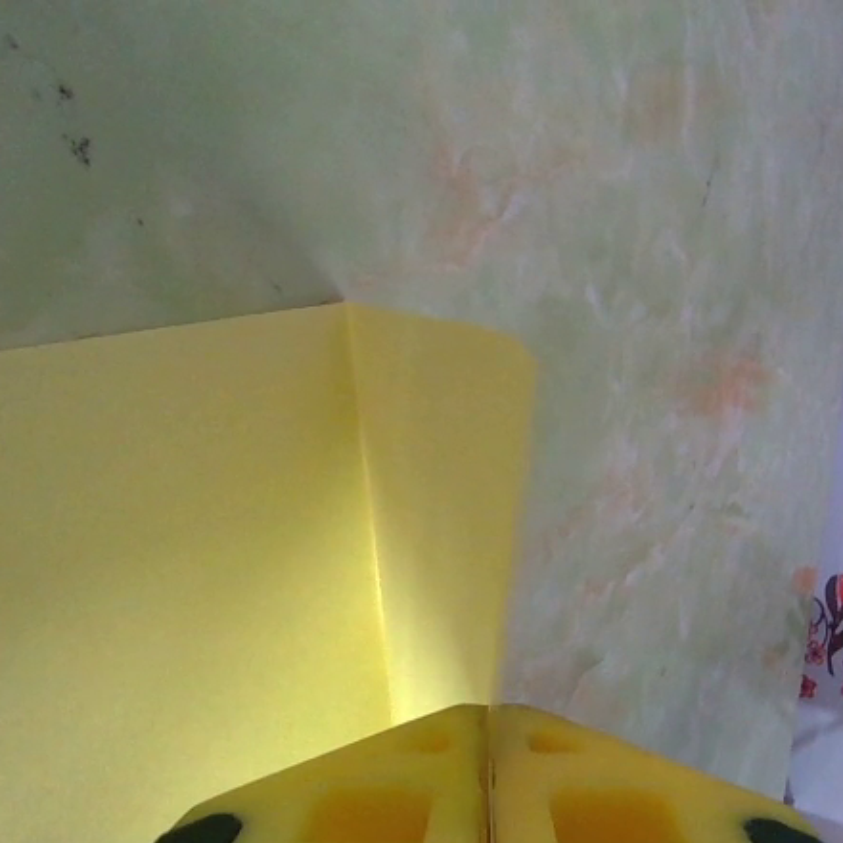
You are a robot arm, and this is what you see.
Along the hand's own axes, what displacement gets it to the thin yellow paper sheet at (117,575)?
left 5.6 cm, up 0.2 cm, forward 2.0 cm
